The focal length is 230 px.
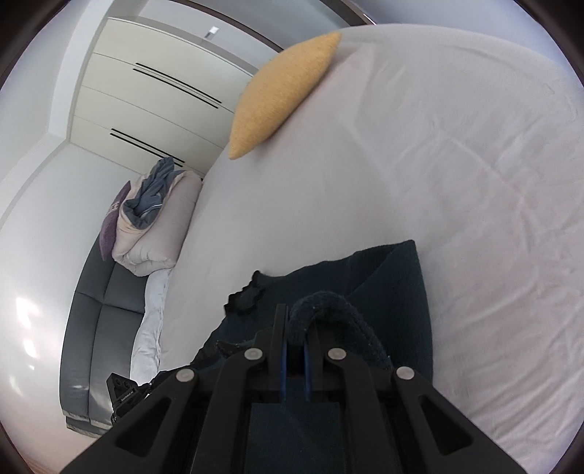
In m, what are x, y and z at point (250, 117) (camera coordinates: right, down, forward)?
(-0.099, -0.330, 0.472)

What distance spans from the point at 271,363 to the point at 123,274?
1.722 metres

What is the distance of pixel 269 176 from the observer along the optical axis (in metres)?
0.459

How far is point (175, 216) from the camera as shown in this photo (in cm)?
113.9

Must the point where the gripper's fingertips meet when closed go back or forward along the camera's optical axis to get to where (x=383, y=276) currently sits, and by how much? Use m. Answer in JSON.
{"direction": "forward", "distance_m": 0.026}

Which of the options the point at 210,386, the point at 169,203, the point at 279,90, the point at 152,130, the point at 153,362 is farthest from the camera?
the point at 152,130

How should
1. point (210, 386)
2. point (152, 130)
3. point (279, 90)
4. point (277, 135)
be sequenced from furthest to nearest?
point (152, 130) > point (277, 135) > point (279, 90) > point (210, 386)

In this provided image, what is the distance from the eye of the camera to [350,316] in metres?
0.113

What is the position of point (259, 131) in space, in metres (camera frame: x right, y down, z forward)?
(-0.077, -0.297, 0.490)

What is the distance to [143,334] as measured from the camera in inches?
38.60

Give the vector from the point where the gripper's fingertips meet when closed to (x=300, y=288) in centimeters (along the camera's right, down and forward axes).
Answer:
(0.9, 0.3, 11.3)

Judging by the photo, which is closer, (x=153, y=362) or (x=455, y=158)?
(x=455, y=158)

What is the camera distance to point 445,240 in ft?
0.464

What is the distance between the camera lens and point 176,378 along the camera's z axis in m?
0.063

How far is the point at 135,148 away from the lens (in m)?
1.728

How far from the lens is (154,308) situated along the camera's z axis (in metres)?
1.072

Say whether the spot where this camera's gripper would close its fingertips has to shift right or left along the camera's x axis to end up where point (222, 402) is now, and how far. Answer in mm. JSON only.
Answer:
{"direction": "left", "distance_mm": 22}

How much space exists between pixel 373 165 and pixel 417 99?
11.0cm

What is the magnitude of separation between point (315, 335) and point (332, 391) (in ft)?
0.099

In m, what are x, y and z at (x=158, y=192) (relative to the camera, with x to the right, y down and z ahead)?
(-0.745, -0.338, 1.073)

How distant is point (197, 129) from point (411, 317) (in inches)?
88.90

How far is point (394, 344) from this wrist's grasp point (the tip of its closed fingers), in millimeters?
74

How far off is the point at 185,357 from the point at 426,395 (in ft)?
2.155

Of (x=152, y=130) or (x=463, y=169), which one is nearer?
(x=463, y=169)

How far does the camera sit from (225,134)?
1.880 metres

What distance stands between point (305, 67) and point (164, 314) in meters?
1.171

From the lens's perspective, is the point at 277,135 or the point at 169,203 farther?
the point at 169,203
